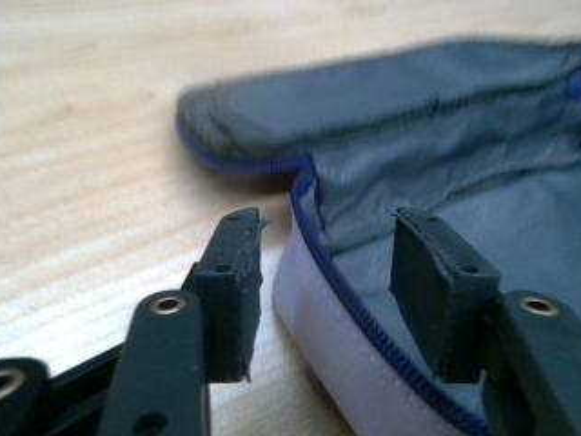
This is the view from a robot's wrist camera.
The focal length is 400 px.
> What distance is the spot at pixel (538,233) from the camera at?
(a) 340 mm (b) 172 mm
(b) 172 mm
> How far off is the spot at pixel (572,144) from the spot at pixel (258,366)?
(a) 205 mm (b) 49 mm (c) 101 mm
(a) 205 mm
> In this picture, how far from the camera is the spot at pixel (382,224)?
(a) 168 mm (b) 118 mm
(a) 168 mm
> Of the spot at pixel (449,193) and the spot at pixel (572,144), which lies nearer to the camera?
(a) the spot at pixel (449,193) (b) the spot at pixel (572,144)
(a) the spot at pixel (449,193)
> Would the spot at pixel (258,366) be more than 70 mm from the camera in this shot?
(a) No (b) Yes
(b) Yes
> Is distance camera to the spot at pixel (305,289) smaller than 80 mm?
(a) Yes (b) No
(b) No
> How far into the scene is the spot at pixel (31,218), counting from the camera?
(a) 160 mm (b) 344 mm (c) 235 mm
(a) 160 mm
